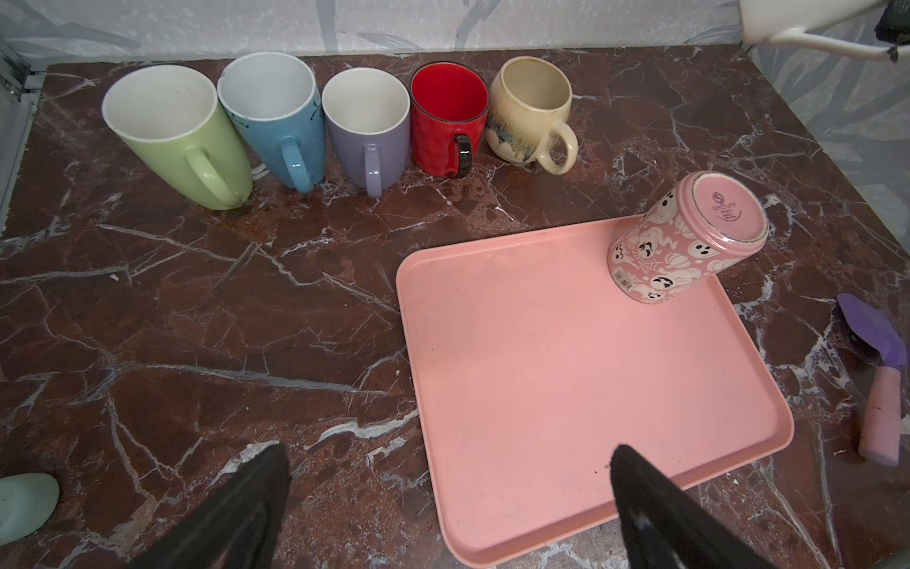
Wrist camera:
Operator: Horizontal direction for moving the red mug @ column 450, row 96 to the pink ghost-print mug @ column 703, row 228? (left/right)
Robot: right
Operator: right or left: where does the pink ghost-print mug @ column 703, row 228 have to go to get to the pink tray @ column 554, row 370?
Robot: left
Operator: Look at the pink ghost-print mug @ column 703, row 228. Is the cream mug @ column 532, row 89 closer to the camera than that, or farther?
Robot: farther
